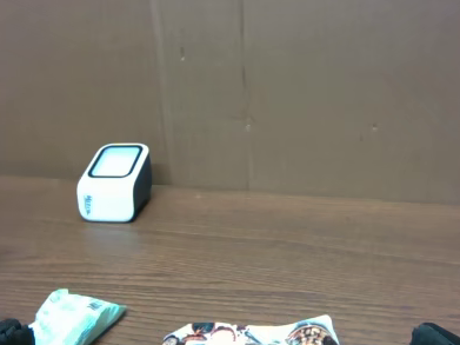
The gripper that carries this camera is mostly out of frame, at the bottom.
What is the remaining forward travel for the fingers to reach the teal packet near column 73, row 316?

Approximately 20.0 centimetres.

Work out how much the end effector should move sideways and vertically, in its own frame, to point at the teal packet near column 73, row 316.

To line the gripper up with the teal packet near column 73, row 316 in its own frame, it should move 14.3 centimetres left and 16.9 centimetres down.

